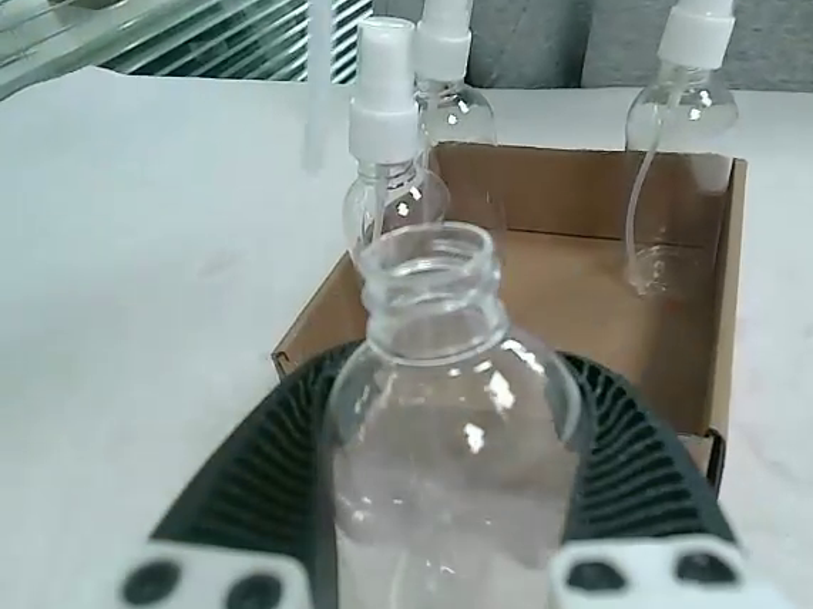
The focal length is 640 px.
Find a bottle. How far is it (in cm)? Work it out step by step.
Position in the image: (453, 410)
Opposite edges: (326, 414), (573, 435)
Size in the image = √((573 − 326)² + (435 − 414)²) = 248 px
True size ≈ 4.3 cm
Distance = focal length × true size ÷ size in the image = 640 × 4.3 ÷ 248 = 11.1 cm
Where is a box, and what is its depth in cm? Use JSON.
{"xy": [564, 290], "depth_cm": 34.1}
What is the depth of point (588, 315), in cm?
32.6
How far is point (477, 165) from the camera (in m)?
0.330
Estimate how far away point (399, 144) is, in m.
0.231
